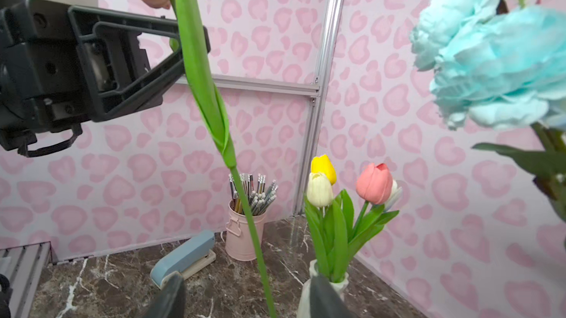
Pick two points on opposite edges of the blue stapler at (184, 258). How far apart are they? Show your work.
Physical size ≈ 6.7 cm
Edge pixels: (177, 248), (194, 273)
Apparent size = √((194 - 177)² + (273 - 248)²) = 30 px
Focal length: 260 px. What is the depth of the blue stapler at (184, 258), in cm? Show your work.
Depth = focal length × physical size / apparent size = 260 × 6.7 / 30 = 58.1 cm
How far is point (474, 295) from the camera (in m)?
0.497
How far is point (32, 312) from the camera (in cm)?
44.2
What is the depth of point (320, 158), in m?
0.367
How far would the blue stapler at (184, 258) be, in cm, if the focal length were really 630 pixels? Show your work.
Depth = focal length × physical size / apparent size = 630 × 6.7 / 30 = 140.7 cm
